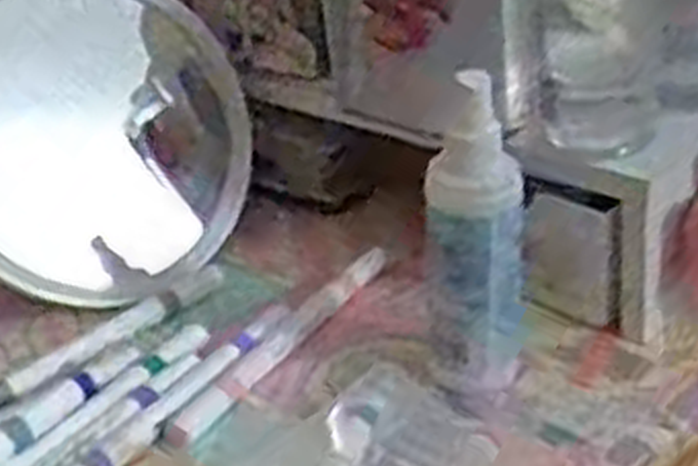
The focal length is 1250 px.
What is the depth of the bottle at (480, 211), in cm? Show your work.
Edges: (474, 67), (474, 394)
True size ≈ 13.1 cm
Apparent size = 394 - 67 = 327 px
Depth = focal length * true size / apparent size = 1250 * 13.1 / 327 = 50.1 cm
